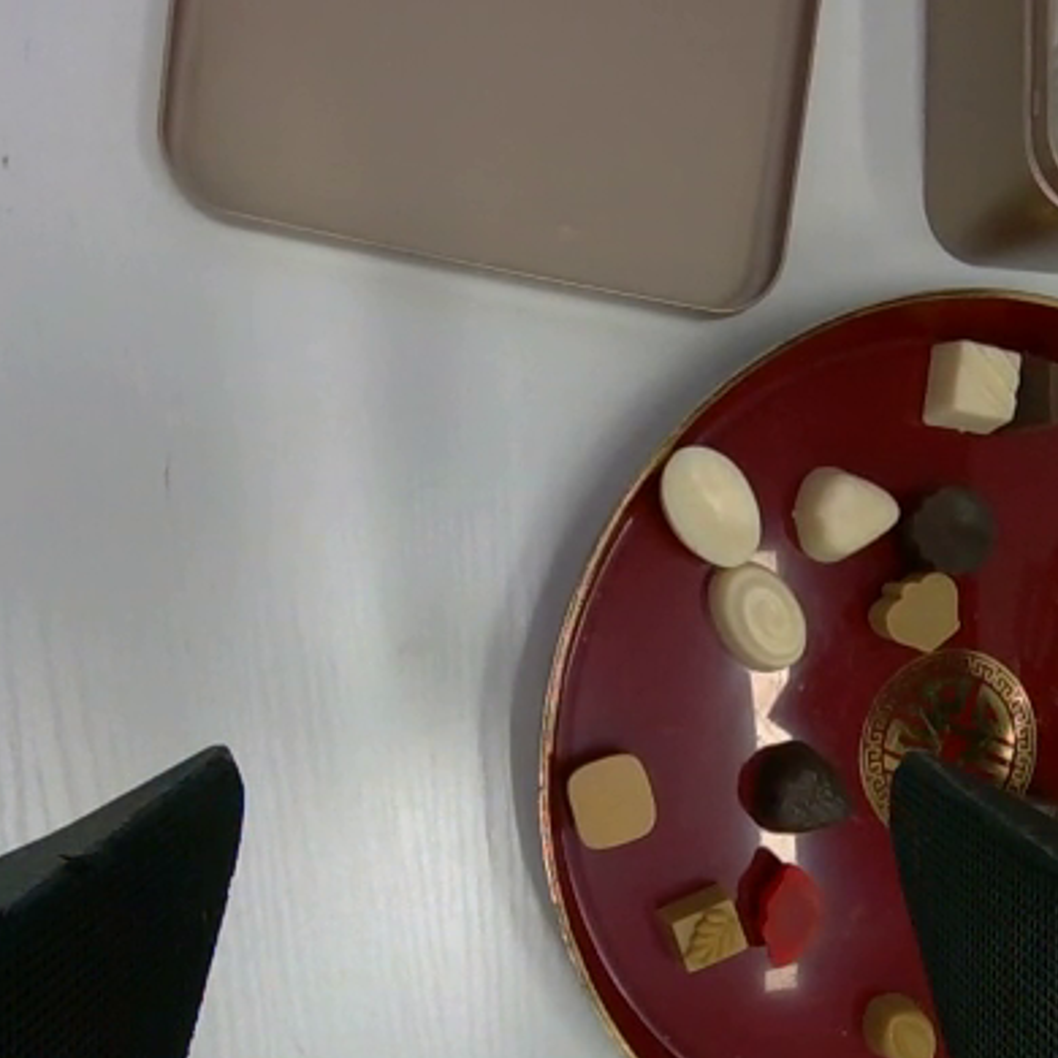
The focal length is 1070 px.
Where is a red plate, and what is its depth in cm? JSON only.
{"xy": [641, 657], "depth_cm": 33.5}
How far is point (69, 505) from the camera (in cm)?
29.5
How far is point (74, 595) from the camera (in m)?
0.297
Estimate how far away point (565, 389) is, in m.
0.328
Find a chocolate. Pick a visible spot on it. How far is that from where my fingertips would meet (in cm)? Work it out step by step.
Where the fingertips would meet: at (564, 779), depth: about 14.9 cm
Chocolate: at (714, 505), depth: about 32.3 cm
Ahead = object depth - fingertip depth = 32.3 - 14.9 = 17.4 cm
Right of the fingertips: about 4.2 cm
Down from the fingertips: about -6.2 cm
Distance = sqrt(ahead^2 + right^2 + down^2) = sqrt(17.4^2 + 4.2^2 + (-6.2)^2) = 18.9 cm
